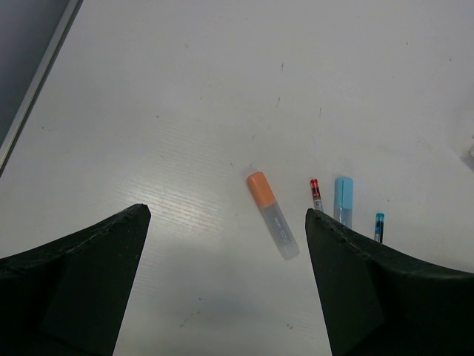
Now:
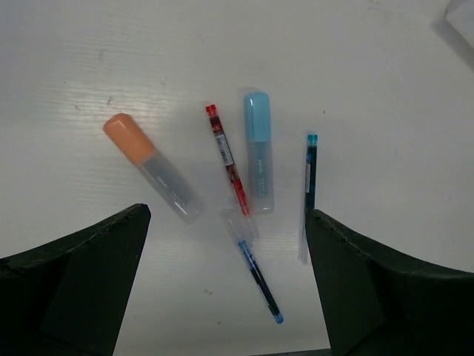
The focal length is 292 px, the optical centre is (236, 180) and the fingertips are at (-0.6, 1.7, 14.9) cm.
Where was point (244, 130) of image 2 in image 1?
[333, 200]
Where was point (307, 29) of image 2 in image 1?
[379, 146]
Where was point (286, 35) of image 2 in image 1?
[365, 147]
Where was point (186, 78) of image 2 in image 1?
[301, 161]
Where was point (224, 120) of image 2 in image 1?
[322, 192]
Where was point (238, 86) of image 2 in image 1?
[333, 172]
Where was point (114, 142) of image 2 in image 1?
[250, 189]
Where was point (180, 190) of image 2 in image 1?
[286, 231]
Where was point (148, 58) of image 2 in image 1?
[280, 145]
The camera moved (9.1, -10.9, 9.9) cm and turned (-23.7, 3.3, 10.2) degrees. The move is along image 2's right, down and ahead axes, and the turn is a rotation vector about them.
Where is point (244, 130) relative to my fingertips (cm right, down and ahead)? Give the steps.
Same point in image 1: (333, 200)
Lens distortion: small
With the camera's turn undone = (333, 200) rotated by (23.7, -3.3, -10.2) degrees = (312, 59)
Disparity in y = 59 − 130 = -71 px
Pixels from centre = 59 − 180 = -121 px
Depth = (focal length × move down − pixels from centre × move ahead) / disparity = (292 × (-10.9) − (-121) × 9.9) / (-71) = (-3182.8 − (-1197.9)) / (-71) = -1984.9 / (-71) = 28.0 cm
Right of the camera = (x − centre x) × depth / focal length = (244 − 236) × 28.0 / 292 = 0.8 cm
Down from the camera = (y − centre y) × depth / focal length = (130 − 180) × 28.0 / 292 = -4.8 cm
From the fingertips = (right, down, depth) − fingertips = (0.8, -4.8, 28.0) − (-0.6, 1.7, 14.9) = (1.4, -6.5, 13.1) cm
Is that point where the fingertips would close? no
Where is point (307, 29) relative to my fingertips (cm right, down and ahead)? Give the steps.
Same point in image 1: (379, 146)
Lens distortion: small
With the camera's turn undone = (379, 146) rotated by (23.7, -3.3, -10.2) degrees = (360, -16)
Disparity in x = 360 − 307 = 53 px
Pixels from centre = 360 − 236 = 124 px
Depth = (focal length × move right − pixels from centre × move ahead) / disparity = (292 × 9.1 − 124 × 9.9) / 53 = (2657.2 − 1227.6) / 53 = 1429.6 / 53 = 27.0 cm
Right of the camera = (x − centre x) × depth / focal length = (307 − 236) × 27.0 / 292 = 6.6 cm
Down from the camera = (y − centre y) × depth / focal length = (29 − 180) × 27.0 / 292 = -14.0 cm
From the fingertips = (right, down, depth) − fingertips = (6.6, -14.0, 27.0) − (-0.6, 1.7, 14.9) = (7.2, -15.7, 12.1) cm
Is that point where the fingertips would close? no
